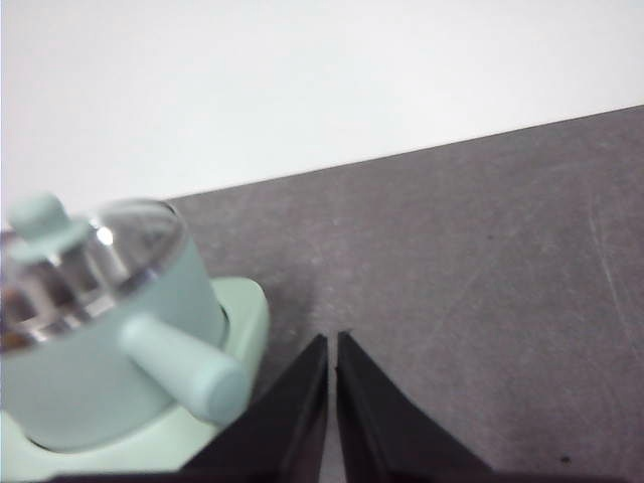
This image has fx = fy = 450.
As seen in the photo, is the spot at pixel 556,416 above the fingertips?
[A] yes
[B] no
[B]
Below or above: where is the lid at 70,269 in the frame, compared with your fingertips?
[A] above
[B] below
[A]
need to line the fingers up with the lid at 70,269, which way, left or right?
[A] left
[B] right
[A]
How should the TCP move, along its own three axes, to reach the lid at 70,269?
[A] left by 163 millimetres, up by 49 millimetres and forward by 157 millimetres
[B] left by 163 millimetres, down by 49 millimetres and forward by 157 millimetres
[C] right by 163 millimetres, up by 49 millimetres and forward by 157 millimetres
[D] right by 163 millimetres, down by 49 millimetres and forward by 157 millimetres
[B]
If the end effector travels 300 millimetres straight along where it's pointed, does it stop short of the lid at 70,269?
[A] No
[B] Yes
[A]
